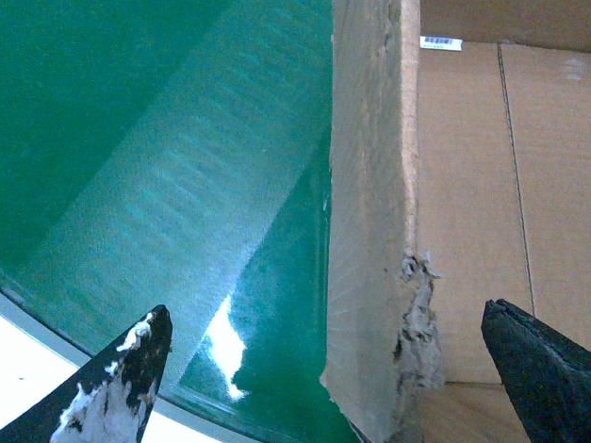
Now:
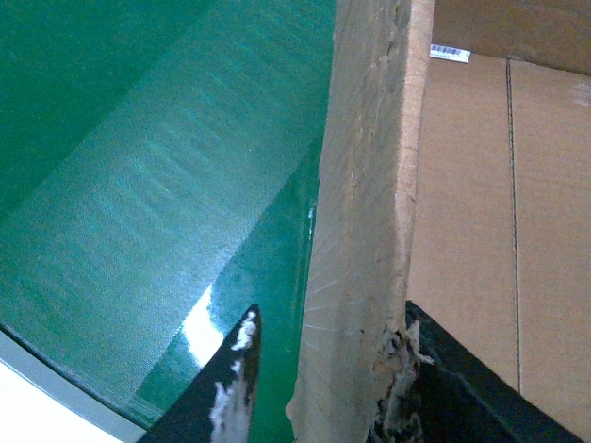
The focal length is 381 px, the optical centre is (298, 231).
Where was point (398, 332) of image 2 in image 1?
[413, 257]
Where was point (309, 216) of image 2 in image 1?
[324, 207]
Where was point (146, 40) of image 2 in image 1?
[159, 59]
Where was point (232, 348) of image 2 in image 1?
on the gripper
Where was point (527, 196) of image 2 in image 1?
[529, 170]
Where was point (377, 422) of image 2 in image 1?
[404, 329]
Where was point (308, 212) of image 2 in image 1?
[323, 204]
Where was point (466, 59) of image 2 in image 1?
[458, 48]
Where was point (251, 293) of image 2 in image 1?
[276, 281]
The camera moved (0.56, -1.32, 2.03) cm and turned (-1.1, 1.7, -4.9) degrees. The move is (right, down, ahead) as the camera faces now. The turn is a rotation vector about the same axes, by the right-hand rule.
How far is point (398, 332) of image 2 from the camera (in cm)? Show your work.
Match in image 1: (413, 257)
Lens distortion: small
Corrected for the turn = (413, 257) rotated by (1.1, -1.7, 4.9) degrees = (398, 259)
Disparity in y = 259 - 332 = -73 px
Pixels from centre = 259 - 231 = 28 px
Depth = (focal length · move down - pixels from centre · move ahead) / disparity = (381 · (-1.32) - 28 · 2.03) / (-73) = (-502.92 - 56.84) / (-73) = -559.76 / (-73) = 7.7 cm
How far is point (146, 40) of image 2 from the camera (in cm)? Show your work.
Match in image 1: (159, 59)
Lens distortion: small
Corrected for the turn = (159, 59) rotated by (1.1, -1.7, 4.9) degrees = (161, 36)
Disparity in x = 161 - 146 = 15 px
Pixels from centre = 161 - 298 = -137 px
Depth = (focal length · move right - pixels from centre · move ahead) / disparity = (381 · 0.56 - (-137) · 2.03) / 15 = (213.36 - (-278.11)) / 15 = 491.47 / 15 = 32.8 cm
